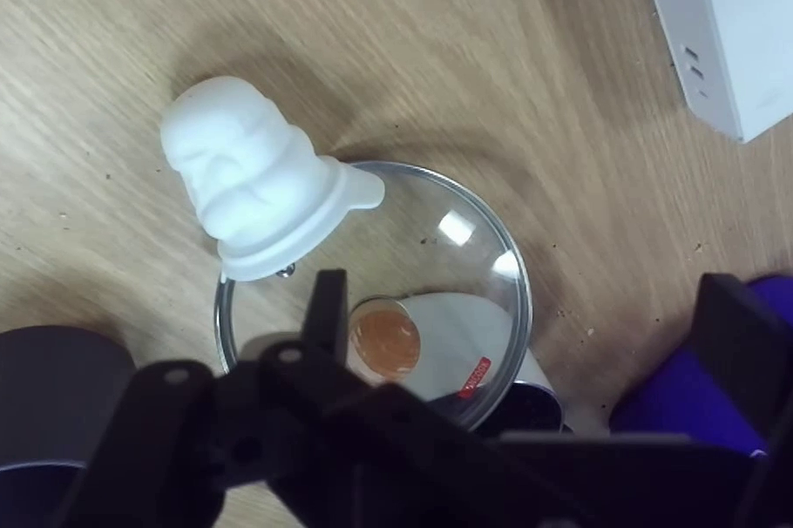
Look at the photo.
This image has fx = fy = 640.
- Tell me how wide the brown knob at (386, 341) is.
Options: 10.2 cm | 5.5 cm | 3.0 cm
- 3.0 cm
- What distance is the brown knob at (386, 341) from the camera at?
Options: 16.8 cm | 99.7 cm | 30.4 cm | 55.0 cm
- 30.4 cm
